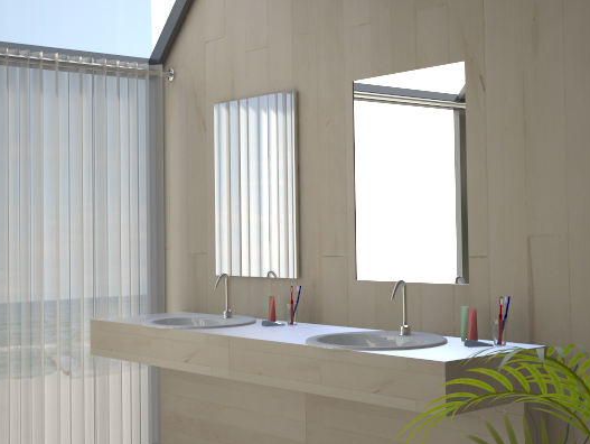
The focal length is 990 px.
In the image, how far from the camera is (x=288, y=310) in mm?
4475

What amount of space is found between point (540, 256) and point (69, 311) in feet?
8.34

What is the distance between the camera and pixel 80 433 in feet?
16.7

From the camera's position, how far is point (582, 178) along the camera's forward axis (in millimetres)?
3368

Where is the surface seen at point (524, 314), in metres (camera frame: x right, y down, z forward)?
(0.84, 0.34, 3.58)

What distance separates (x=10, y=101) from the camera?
194 inches

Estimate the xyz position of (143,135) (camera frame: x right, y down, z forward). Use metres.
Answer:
(-0.80, -0.46, 5.35)

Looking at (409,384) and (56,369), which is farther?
(56,369)

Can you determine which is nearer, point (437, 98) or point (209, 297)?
point (437, 98)

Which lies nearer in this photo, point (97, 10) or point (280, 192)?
point (280, 192)

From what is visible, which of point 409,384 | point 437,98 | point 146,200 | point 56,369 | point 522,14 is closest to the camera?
point 409,384

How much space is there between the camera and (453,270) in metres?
3.85

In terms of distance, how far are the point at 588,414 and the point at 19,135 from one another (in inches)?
144

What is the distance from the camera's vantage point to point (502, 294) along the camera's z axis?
366cm

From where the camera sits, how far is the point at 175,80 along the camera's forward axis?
543cm

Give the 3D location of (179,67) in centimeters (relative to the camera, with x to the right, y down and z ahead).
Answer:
(-62, -83, 539)

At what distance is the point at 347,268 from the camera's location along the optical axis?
14.2ft

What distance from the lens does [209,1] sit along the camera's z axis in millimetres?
5166

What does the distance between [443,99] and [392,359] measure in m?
1.11

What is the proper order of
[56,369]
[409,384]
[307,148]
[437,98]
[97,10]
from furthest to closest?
[97,10], [56,369], [307,148], [437,98], [409,384]

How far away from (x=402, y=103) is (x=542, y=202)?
2.71 ft

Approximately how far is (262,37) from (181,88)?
75 cm

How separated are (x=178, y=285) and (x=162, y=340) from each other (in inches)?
36.1
